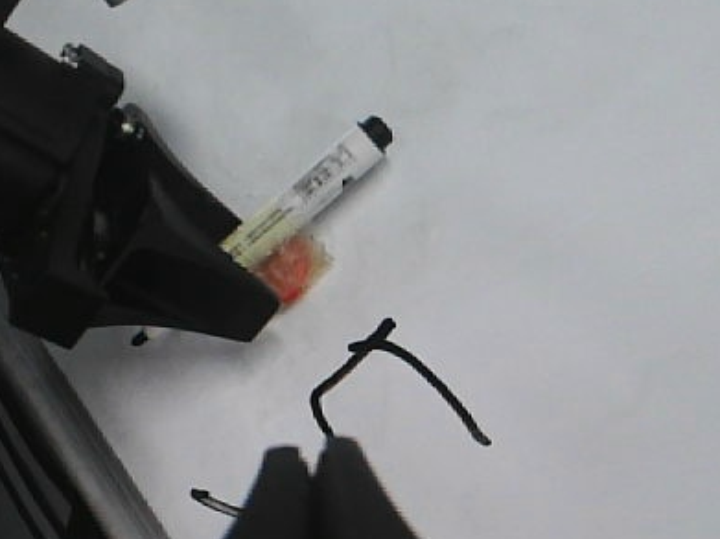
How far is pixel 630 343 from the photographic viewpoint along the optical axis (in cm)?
29.5

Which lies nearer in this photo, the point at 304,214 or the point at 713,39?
the point at 713,39

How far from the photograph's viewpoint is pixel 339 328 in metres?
0.340

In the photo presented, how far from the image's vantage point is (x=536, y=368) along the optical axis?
0.305m

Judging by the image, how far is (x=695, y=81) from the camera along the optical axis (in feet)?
1.026

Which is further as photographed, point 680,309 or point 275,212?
point 275,212

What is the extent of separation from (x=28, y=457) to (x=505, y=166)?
371 millimetres

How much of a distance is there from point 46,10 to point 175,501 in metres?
0.271

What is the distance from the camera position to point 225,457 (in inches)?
13.54

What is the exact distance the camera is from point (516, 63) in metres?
0.344

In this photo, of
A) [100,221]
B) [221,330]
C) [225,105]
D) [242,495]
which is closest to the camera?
[100,221]

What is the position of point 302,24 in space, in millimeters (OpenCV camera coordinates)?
(-25, -107, 393)

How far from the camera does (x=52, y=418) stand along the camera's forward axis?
1.236ft

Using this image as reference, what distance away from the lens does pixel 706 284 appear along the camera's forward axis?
0.954 feet

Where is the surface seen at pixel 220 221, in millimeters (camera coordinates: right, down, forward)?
(-55, -19, 349)

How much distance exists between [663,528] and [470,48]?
0.188m

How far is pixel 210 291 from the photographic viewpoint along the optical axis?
0.298m

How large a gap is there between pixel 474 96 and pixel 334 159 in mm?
59

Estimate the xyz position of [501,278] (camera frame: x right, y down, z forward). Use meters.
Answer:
(0.050, 0.003, 0.319)

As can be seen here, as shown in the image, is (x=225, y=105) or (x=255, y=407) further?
(x=225, y=105)

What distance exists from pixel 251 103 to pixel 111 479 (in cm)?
16.8

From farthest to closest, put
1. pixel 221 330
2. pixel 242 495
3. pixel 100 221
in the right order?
1. pixel 242 495
2. pixel 221 330
3. pixel 100 221

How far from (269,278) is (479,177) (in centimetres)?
8.8
